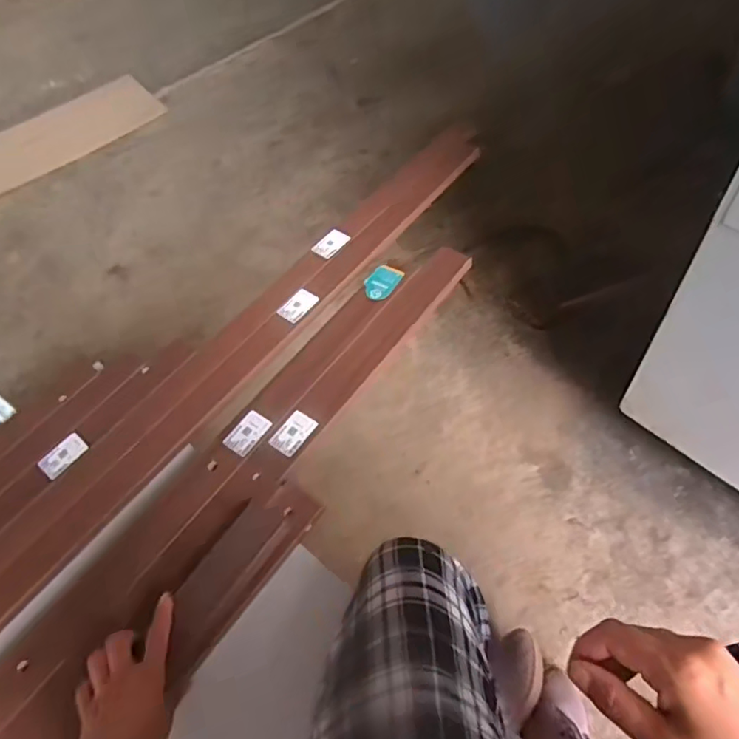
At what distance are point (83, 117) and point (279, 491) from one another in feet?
5.925

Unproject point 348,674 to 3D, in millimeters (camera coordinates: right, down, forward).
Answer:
(-19, 279, 504)

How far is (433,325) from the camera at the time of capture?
1.375 m

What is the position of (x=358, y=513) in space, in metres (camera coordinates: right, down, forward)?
(-0.022, 0.301, 1.156)

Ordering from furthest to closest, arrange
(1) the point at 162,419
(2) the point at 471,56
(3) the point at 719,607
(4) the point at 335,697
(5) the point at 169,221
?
(2) the point at 471,56, (5) the point at 169,221, (3) the point at 719,607, (1) the point at 162,419, (4) the point at 335,697

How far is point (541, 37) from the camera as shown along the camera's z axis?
1866 mm

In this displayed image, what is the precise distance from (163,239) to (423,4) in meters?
1.339

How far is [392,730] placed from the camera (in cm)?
45.2

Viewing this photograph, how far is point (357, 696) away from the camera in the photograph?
48.4 centimetres

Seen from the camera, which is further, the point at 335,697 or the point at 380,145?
the point at 380,145

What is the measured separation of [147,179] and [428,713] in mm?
2058

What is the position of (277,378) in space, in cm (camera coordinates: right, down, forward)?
(-13.8, 1.4, 82.8)

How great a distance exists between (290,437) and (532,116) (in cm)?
181.9

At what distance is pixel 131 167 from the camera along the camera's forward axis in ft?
7.065

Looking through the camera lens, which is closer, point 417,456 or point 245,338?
point 245,338

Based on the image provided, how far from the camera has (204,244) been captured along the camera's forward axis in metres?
1.629

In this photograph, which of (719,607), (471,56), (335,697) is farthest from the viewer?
(471,56)

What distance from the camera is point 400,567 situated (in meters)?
0.565

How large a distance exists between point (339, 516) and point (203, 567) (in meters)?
0.563

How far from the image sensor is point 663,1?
1583 millimetres

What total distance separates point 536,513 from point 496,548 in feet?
0.391

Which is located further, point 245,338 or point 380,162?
point 380,162

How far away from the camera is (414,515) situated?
1.105 m
